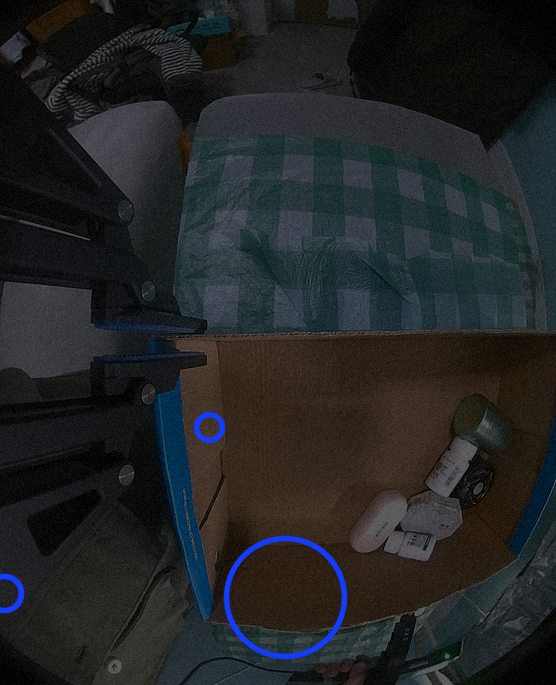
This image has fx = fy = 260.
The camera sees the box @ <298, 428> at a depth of 21.6 centimeters.
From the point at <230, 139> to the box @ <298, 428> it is 29.9 centimeters.
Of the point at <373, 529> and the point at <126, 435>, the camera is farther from the point at <373, 529>.
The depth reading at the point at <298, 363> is 21.6 centimeters.
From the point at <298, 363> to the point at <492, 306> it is 22.0 centimeters.
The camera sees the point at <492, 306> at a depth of 20.1 centimeters.
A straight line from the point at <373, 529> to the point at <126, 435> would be 23.5 centimeters long.
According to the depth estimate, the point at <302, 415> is 21.5 centimeters from the camera.
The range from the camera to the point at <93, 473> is 5.2 centimeters.
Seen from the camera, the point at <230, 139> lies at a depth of 22.0 centimeters.
